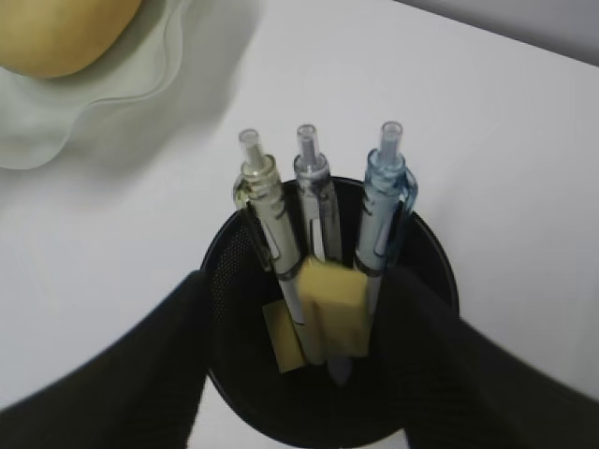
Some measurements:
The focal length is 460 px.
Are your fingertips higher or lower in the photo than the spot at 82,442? Higher.
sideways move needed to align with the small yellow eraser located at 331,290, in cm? 1.2 centimeters right.
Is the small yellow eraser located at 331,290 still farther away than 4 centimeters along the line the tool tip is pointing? No.
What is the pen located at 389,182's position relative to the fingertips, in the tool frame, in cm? 2.3 centimeters right / 3.2 centimeters up / 0.5 centimeters forward.
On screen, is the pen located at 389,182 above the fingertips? Yes.
